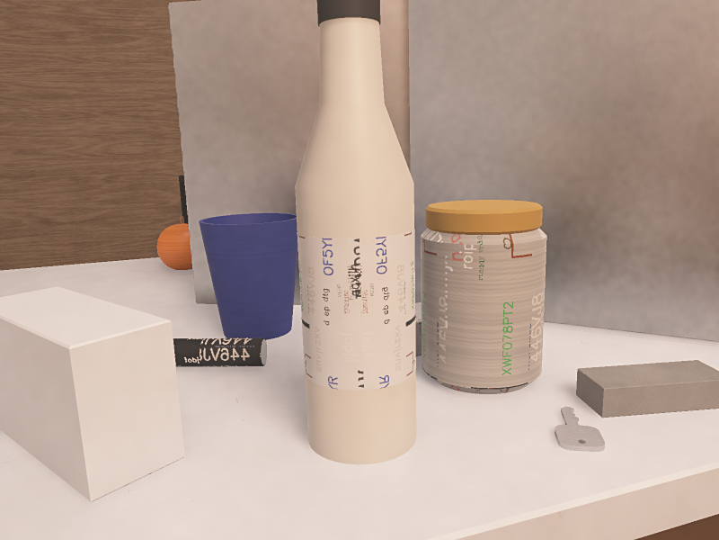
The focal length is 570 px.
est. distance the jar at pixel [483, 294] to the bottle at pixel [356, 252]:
113 mm
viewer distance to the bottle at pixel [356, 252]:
264 mm
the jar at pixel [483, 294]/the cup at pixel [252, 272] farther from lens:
the cup
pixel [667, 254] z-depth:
444 mm
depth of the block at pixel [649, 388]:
326 mm
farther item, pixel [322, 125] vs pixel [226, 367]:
pixel [226, 367]
